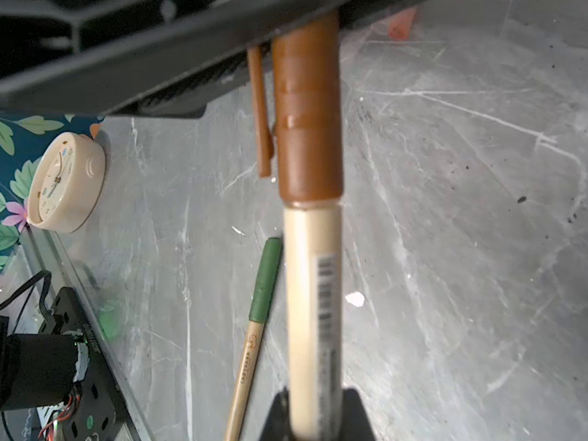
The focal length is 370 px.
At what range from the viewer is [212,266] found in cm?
33.0

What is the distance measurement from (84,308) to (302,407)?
0.445 m

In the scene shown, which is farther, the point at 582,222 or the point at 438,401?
the point at 438,401

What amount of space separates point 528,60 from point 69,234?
55.0 cm

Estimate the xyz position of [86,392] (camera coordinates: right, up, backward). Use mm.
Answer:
(-200, -155, -380)

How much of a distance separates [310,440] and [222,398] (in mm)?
236

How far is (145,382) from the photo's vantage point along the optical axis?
34.8 centimetres

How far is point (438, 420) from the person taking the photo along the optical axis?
0.640 feet

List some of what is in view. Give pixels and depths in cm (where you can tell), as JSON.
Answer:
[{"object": "beige barrel", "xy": [313, 307], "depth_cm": 7.2}, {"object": "brown cap", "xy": [307, 110]}]

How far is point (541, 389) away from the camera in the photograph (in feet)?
0.561

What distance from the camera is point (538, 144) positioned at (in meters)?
0.193

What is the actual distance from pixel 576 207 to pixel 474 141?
6.3 centimetres

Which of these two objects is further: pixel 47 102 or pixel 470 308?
pixel 470 308

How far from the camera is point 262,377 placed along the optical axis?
27.0 cm

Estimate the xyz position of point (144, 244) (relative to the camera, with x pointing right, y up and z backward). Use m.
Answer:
(-0.157, -0.022, -0.404)

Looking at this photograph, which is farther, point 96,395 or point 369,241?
point 96,395

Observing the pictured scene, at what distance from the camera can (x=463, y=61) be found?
230 millimetres

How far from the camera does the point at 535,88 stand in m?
0.200
